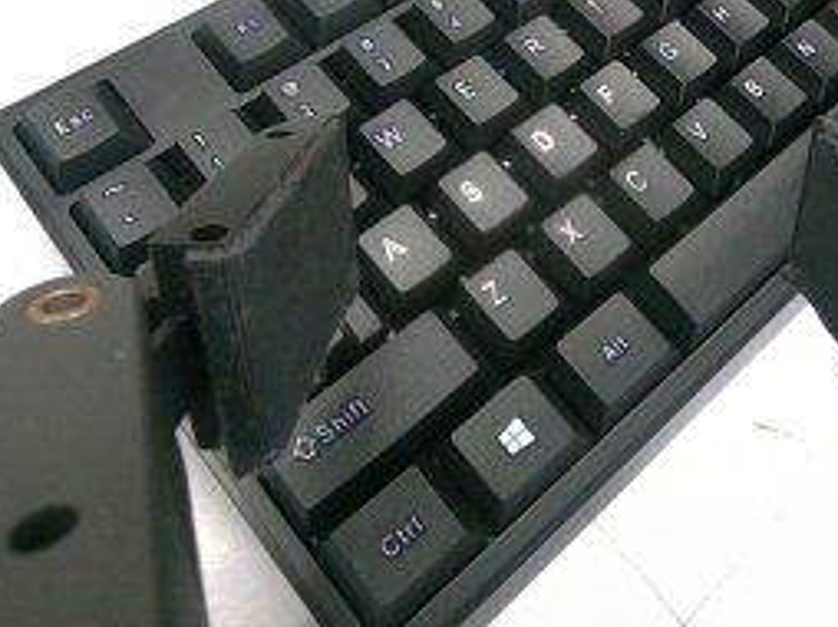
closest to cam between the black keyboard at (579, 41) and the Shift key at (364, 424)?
Shift key
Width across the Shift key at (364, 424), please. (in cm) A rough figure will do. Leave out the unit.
2
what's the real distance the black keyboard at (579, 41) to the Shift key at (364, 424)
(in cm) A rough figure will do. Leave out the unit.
9
